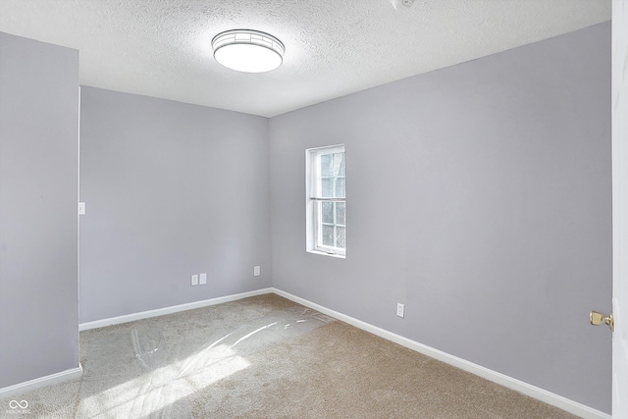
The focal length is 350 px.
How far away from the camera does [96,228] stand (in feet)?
11.3

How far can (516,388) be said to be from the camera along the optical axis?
2.37 meters

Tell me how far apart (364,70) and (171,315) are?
3.20 m

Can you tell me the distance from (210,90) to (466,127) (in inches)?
95.5

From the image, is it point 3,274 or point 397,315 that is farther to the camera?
point 397,315

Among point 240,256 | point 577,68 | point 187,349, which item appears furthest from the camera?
point 240,256

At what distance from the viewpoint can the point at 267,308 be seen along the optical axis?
160 inches

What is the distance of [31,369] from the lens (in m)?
2.36

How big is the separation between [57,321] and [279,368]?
1614 millimetres

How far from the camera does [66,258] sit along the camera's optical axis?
251cm

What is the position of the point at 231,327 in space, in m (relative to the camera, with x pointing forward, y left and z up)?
(3.50, 0.83, -1.18)

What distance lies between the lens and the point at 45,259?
242cm

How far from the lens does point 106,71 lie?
2951mm

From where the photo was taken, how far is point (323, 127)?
3.91 metres

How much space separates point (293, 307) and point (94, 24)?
3.22 meters

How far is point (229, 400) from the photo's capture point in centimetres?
223

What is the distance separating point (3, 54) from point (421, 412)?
350cm

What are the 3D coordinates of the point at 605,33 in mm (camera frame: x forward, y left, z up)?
(2016, -1687, 1015)

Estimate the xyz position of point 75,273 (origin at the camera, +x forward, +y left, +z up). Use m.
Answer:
(2.54, 1.74, -0.46)

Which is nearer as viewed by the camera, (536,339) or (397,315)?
(536,339)

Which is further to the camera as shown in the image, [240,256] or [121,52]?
[240,256]

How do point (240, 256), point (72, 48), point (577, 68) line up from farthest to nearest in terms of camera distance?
point (240, 256) > point (72, 48) > point (577, 68)

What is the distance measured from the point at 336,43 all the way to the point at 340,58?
0.86 ft
